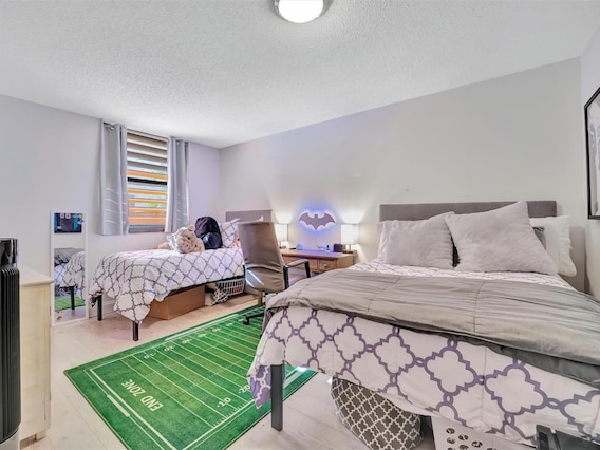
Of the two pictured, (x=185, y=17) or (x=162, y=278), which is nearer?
(x=185, y=17)

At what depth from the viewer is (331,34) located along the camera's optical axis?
1.91 m

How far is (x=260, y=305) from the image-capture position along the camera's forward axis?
342 cm

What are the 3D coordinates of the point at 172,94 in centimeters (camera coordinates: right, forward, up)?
(-128, 270, 131)

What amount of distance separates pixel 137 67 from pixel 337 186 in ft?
7.92

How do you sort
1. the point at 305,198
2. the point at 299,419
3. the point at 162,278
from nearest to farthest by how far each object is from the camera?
the point at 299,419 → the point at 162,278 → the point at 305,198

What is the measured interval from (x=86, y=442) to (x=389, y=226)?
2.63m

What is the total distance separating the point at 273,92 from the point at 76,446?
9.65 ft

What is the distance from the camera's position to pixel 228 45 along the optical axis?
1987mm

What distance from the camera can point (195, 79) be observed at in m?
2.44

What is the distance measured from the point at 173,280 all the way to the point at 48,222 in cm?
157

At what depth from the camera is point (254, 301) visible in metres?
3.73

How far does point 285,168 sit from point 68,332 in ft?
10.4

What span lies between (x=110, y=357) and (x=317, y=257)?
210 centimetres

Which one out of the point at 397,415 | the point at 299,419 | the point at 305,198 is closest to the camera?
the point at 397,415

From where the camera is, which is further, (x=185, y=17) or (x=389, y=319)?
(x=185, y=17)

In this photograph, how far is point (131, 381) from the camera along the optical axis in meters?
1.84

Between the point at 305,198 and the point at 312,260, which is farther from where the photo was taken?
the point at 305,198

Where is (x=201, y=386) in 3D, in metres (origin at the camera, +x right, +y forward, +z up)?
(-0.66, 1.81, -1.08)

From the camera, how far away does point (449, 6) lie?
171 cm

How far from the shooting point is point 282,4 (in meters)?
1.60

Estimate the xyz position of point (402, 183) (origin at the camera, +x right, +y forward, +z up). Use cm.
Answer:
(114, 311, 46)

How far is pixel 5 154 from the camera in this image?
102 inches
